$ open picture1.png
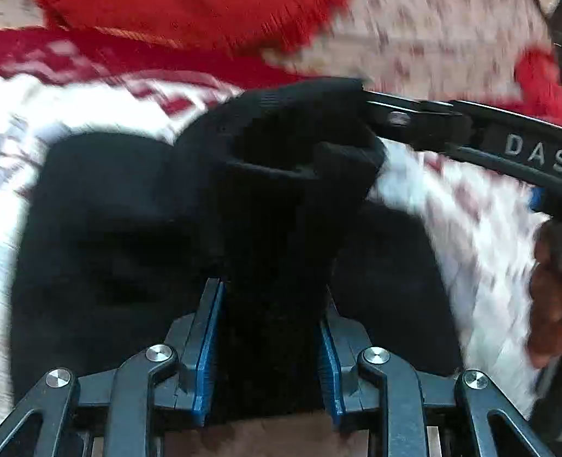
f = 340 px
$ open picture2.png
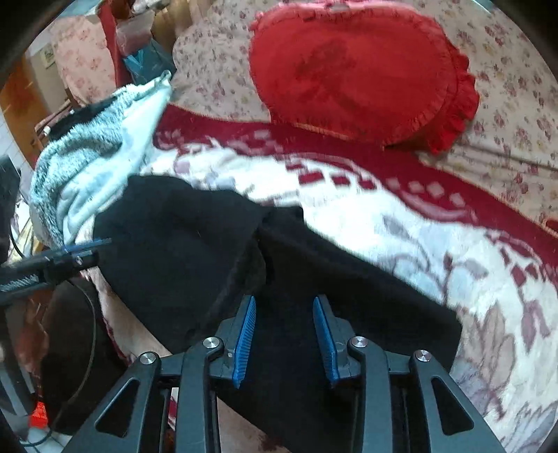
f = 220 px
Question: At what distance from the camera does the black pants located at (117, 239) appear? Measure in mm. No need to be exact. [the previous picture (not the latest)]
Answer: 138

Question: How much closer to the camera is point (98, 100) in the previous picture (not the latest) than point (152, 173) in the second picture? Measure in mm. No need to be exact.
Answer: 110

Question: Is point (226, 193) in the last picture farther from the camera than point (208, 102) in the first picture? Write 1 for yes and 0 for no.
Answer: 0

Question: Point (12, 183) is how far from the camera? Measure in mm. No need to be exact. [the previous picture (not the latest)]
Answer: 155

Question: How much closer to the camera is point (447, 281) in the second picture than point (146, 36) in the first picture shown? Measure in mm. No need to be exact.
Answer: 179

